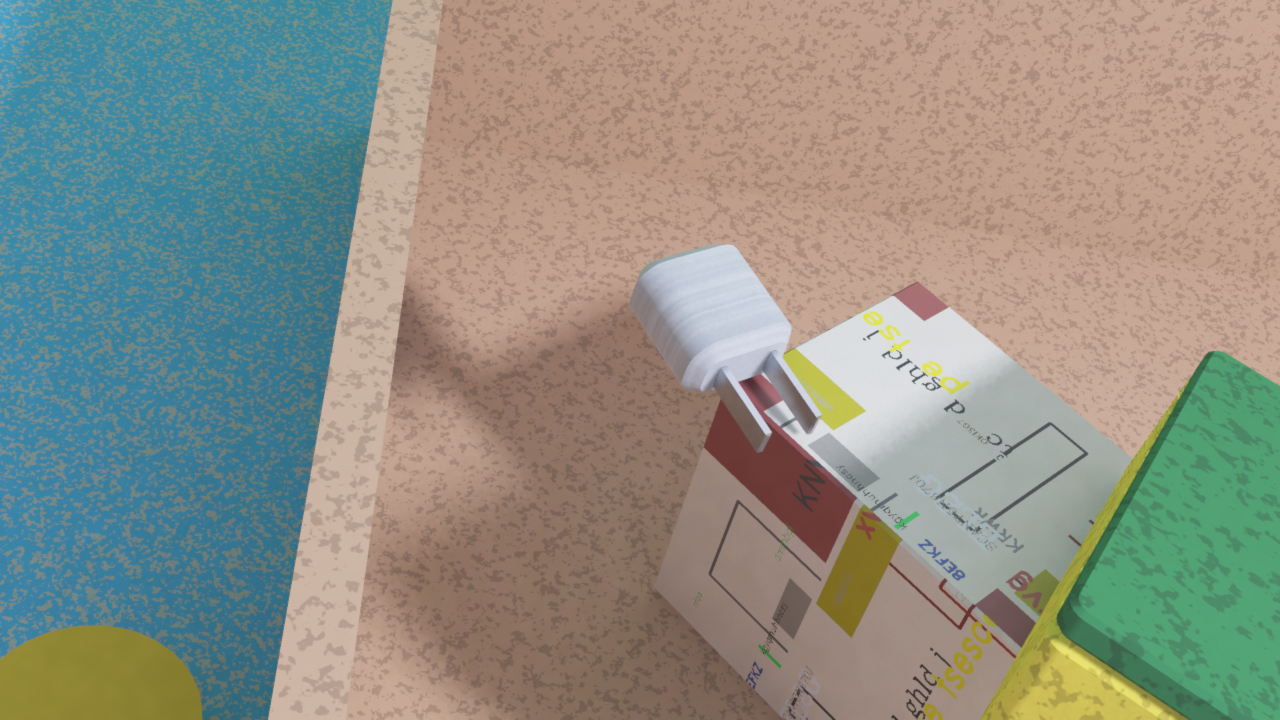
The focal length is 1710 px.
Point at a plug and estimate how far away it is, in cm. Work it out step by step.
Pixel: (720, 332)
Edges: (679, 382), (782, 313)
Apparent span = √((782 - 679)² + (382 - 313)²) = 124 px
Real span ≈ 2.6 cm
Depth = focal length · real span / apparent span = 1710 · 2.6 / 124 = 35.9 cm
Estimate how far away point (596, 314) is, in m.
0.475
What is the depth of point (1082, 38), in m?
0.489
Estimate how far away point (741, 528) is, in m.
0.376
